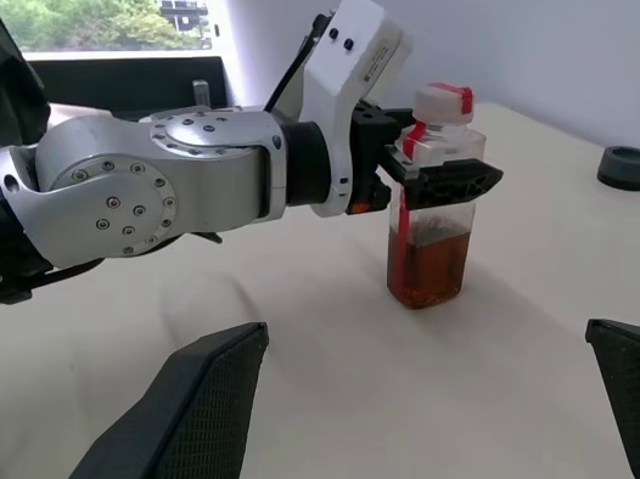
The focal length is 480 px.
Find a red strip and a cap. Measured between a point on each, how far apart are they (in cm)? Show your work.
Red strip: at (464, 91), depth ≈ 31.4 cm
Cap: at (442, 102), depth ≈ 30.8 cm
Offset across the image ≈ 1.8 cm
Depth offset = 31.4 - 30.8 = 0.6 cm
Distance = √(offset across the image² + depth offset²) = √(1.8² + 0.6²) = 1.9 cm
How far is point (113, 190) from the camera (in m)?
0.23
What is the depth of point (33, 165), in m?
0.23
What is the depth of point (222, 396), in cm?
7.7
